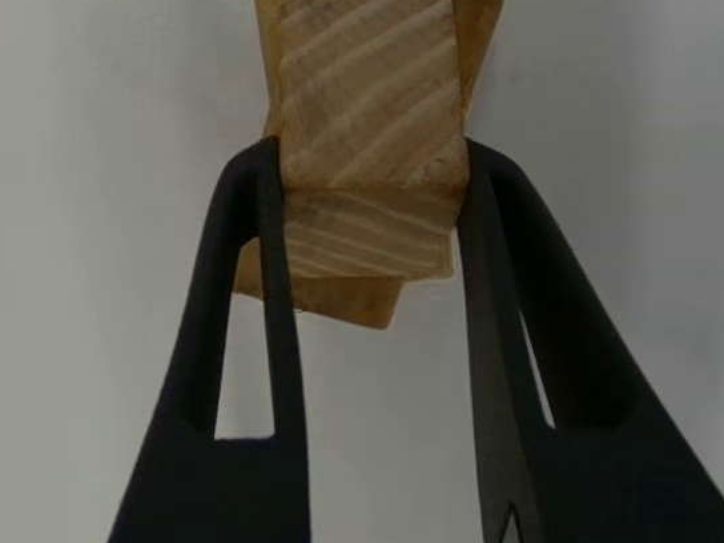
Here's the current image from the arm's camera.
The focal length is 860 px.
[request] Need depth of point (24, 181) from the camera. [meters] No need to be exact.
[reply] 0.18
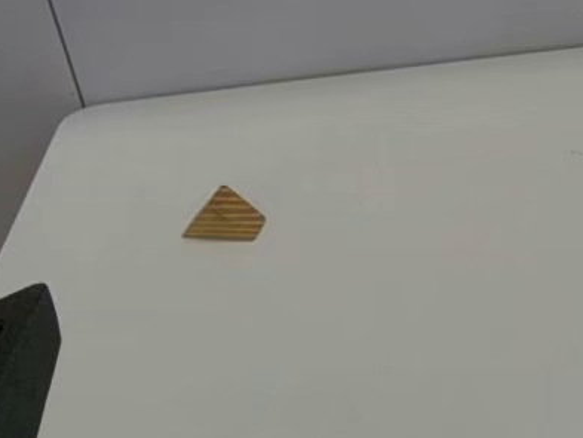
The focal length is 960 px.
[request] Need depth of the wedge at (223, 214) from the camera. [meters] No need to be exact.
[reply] 0.61
